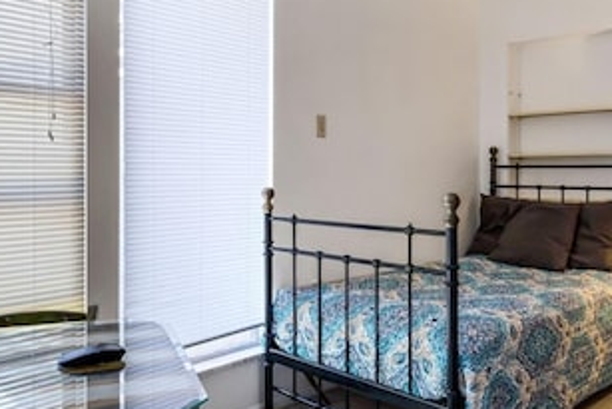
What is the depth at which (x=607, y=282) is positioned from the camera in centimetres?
303

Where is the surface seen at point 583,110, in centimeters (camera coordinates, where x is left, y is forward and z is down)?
(-177, 372, -61)

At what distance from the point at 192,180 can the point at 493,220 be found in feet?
7.12

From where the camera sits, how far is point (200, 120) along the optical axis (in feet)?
8.22

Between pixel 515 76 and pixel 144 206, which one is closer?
pixel 144 206

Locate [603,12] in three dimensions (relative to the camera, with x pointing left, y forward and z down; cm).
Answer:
(-184, 359, -119)

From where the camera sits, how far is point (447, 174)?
12.7 ft

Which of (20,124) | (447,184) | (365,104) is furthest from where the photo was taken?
(447,184)

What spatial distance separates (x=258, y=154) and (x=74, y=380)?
1660 mm

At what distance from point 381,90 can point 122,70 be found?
1601mm

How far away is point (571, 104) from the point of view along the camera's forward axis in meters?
3.83

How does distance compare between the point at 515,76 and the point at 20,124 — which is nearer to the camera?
the point at 20,124

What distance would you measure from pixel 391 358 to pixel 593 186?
2258 mm

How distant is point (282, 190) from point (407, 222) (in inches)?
41.7

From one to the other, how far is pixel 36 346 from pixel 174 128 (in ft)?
3.90

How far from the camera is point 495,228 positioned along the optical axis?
3.78 meters

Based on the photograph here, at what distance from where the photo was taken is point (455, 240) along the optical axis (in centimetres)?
196

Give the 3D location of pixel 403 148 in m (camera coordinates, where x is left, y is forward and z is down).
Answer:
(-0.59, 3.51, -0.34)

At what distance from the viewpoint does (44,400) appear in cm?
111

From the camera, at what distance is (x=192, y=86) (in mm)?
2470

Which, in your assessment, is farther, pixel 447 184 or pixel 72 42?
pixel 447 184

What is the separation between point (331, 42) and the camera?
3.02 meters

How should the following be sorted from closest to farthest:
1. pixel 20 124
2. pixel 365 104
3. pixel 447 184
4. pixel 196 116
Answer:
1. pixel 20 124
2. pixel 196 116
3. pixel 365 104
4. pixel 447 184
